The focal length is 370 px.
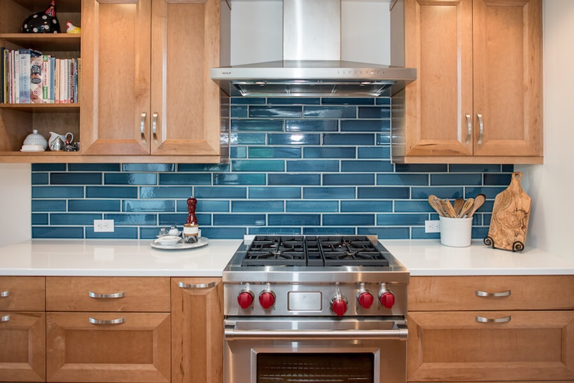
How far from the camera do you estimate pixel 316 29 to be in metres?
1.91

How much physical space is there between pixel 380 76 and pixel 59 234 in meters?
2.03

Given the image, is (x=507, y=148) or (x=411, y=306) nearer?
(x=411, y=306)

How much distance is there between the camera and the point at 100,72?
6.16 ft

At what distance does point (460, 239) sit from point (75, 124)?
90.1 inches

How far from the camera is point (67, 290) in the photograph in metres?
1.57

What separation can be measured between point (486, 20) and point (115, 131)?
199 cm

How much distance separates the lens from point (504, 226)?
1.96 meters

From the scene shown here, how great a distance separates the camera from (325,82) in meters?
1.82

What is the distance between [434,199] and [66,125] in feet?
7.12

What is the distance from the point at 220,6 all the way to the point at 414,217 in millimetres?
1589

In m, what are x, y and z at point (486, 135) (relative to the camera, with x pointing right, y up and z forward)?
(1.03, 0.29, 1.91)

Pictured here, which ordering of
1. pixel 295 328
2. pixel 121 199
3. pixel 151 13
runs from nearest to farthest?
pixel 295 328
pixel 151 13
pixel 121 199

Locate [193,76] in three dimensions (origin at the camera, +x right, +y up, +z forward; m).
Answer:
(-0.47, 0.58, 1.87)

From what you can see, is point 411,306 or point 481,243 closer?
point 411,306

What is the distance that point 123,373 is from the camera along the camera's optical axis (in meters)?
1.58

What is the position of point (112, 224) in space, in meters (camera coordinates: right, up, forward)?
(-1.05, -0.20, 2.21)

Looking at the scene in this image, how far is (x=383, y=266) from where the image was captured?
1.61m

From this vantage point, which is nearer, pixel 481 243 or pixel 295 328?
pixel 295 328

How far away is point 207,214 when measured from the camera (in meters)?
2.20

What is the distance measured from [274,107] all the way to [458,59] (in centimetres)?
101

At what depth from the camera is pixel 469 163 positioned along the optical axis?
200 cm

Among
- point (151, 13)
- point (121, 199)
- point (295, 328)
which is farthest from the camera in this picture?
point (121, 199)
